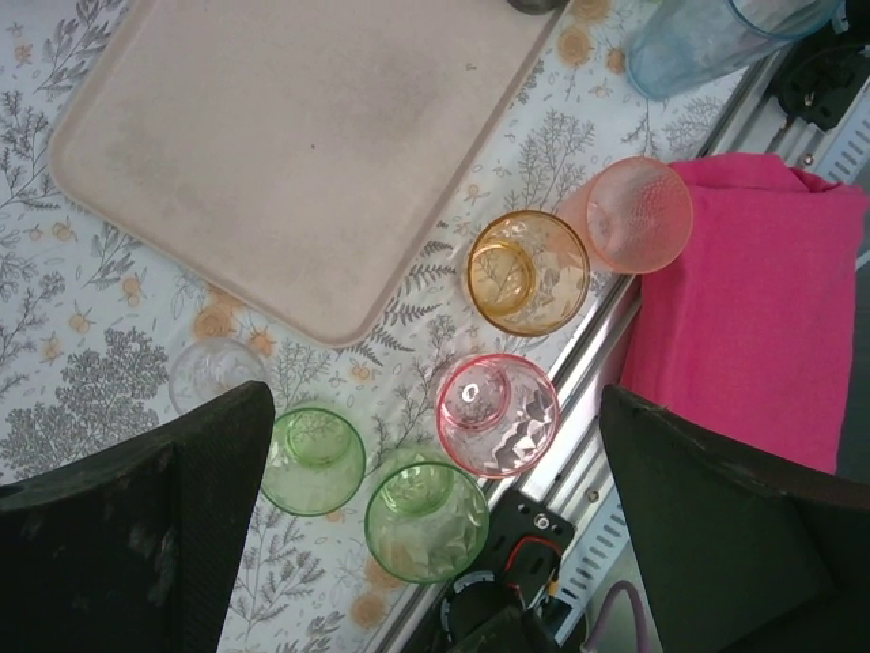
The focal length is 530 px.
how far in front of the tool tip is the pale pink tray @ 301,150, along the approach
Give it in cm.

About 28.7 centimetres.

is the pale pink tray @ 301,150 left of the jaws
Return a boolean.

True

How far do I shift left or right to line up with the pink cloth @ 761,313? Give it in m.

0.258 metres right.

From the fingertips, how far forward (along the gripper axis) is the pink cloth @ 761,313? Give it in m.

About 0.198 metres.

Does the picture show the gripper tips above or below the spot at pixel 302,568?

Above.

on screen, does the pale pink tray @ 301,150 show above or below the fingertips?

Above.

